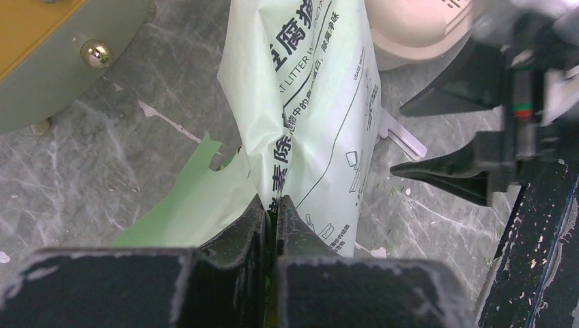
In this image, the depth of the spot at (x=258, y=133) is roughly 115 millimetres.
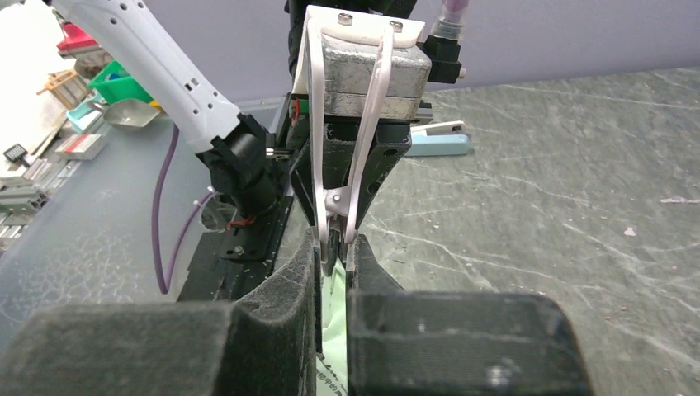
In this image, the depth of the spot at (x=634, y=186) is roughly 454 millimetres.
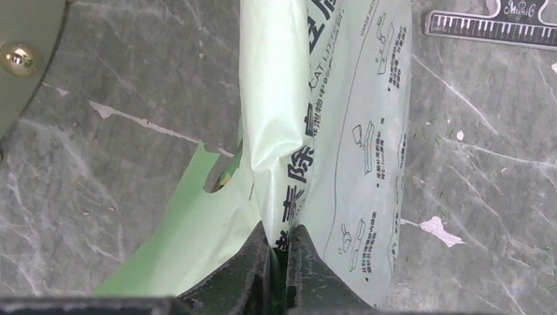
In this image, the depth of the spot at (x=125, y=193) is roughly 332 millimetres.
